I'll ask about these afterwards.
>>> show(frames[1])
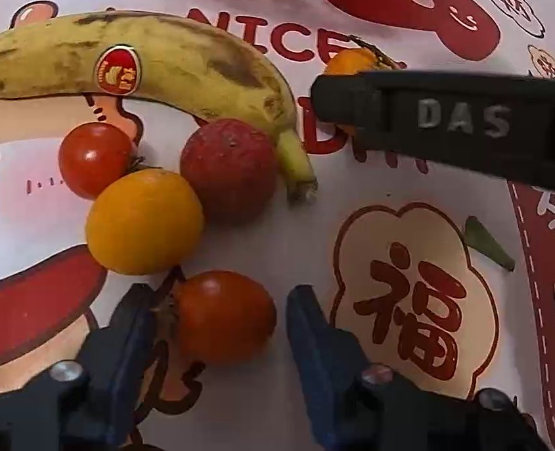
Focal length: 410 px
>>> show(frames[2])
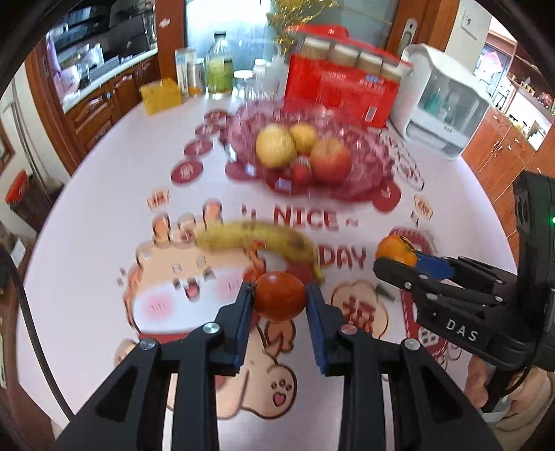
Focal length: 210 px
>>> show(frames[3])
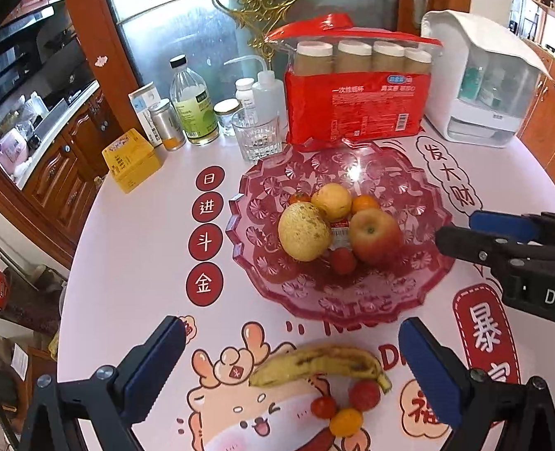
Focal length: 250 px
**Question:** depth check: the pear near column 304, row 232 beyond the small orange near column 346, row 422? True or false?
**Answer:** True

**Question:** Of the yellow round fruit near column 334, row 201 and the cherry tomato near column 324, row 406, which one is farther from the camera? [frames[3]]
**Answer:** It would be the yellow round fruit.

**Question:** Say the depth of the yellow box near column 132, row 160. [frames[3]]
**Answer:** Approximately 43.8 cm.

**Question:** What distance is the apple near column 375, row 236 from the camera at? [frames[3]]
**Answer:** It's about 26.9 cm away.

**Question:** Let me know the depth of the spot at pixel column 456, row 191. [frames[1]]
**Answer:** Roughly 17.4 cm from the viewpoint.

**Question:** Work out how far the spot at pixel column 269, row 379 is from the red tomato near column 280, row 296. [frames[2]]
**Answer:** It comes to 13.8 cm.

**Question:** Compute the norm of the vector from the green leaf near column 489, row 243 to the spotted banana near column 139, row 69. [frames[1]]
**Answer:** Roughly 16.3 cm in a straight line.

